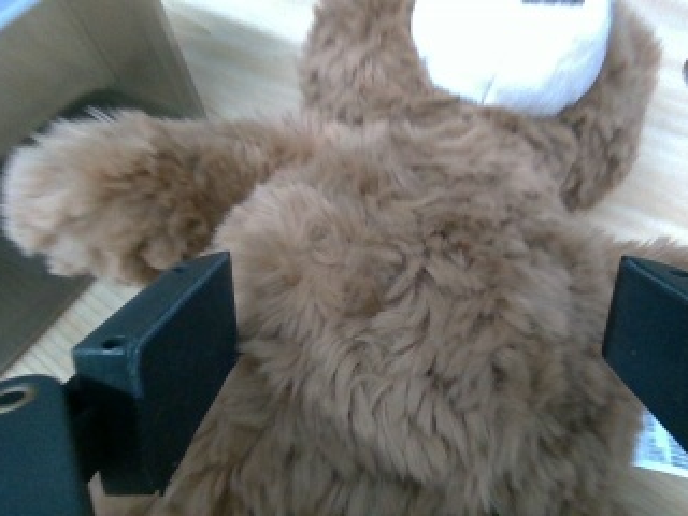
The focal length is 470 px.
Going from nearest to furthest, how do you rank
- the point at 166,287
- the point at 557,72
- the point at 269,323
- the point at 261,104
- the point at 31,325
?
the point at 166,287 < the point at 269,323 < the point at 557,72 < the point at 31,325 < the point at 261,104

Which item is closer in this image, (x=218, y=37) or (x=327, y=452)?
(x=327, y=452)

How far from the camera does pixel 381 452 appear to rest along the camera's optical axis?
9.4 centimetres

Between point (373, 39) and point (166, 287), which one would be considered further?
point (373, 39)

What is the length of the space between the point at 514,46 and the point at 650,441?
0.496 ft

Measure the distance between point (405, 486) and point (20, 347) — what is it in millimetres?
217

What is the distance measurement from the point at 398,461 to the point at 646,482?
0.410 feet

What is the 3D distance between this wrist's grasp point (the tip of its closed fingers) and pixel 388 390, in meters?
0.027

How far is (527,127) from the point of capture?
16.4cm

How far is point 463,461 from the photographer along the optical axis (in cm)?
9.2

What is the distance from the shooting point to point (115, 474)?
6.8 cm

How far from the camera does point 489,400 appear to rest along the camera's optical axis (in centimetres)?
9.6

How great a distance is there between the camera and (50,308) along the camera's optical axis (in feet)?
0.793

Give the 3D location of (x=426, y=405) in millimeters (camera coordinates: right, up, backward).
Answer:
(17, -30, -95)

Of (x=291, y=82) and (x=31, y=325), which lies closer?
(x=31, y=325)

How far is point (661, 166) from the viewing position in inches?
8.82

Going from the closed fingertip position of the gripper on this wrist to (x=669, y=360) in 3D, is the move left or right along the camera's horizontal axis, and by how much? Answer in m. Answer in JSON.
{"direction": "right", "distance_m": 0.039}

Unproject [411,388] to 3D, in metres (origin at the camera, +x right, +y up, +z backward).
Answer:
(0.014, -0.027, -0.096)

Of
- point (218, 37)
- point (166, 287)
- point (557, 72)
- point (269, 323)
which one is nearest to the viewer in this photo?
point (166, 287)

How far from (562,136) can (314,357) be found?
0.419 feet

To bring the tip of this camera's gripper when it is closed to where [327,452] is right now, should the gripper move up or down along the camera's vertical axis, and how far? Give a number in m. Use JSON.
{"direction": "down", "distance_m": 0.033}

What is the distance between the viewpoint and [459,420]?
9.4 centimetres

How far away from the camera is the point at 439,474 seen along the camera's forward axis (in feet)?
0.302

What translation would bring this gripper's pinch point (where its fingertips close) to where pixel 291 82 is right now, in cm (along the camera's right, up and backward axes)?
(-4.9, 11.9, -18.9)

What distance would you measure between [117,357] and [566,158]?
0.163 m

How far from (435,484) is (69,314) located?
0.686 ft

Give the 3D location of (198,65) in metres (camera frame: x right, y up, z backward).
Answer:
(-0.099, 0.132, -0.326)
